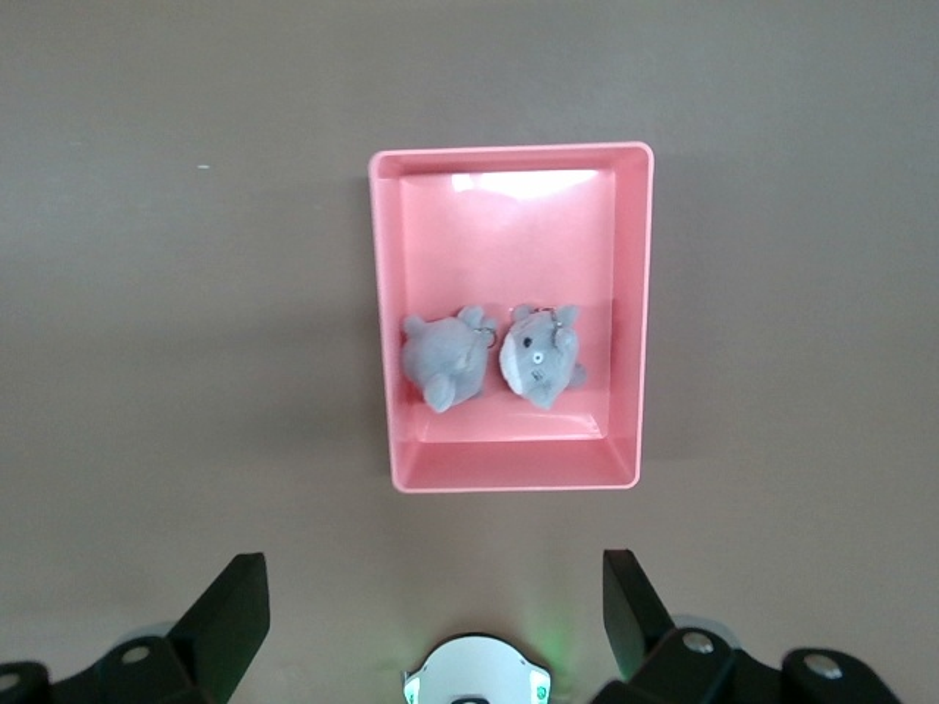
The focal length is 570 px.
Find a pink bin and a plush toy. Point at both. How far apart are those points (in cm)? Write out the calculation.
Pink bin: at (496, 228), depth ≈ 58.8 cm
Plush toy: at (445, 355), depth ≈ 55.3 cm
Difference in the image plane ≈ 14.2 cm
Depth difference = 58.8 - 55.3 = 3.5 cm
Distance = sqrt(difference in the image plane^2 + depth difference^2) = sqrt(14.2^2 + 3.5^2) = 14.6 cm
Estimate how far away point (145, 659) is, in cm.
10.2
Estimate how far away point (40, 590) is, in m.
0.722
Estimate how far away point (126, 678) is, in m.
0.097
